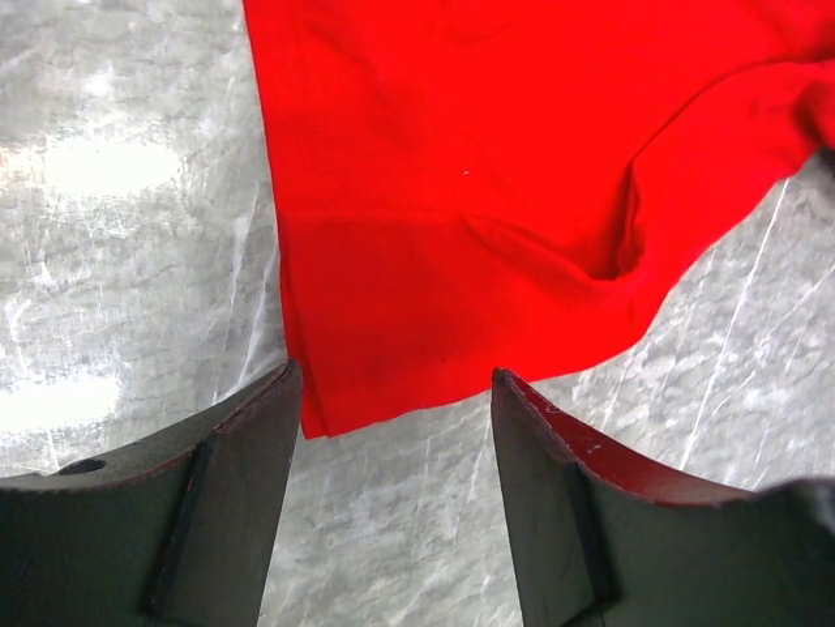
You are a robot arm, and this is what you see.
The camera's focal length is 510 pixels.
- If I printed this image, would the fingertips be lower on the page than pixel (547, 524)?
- No.
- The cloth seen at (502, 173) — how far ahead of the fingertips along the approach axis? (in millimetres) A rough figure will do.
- 122mm.
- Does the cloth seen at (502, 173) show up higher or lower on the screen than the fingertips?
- Higher.
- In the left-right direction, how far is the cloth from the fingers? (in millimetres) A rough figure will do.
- Right 45mm.
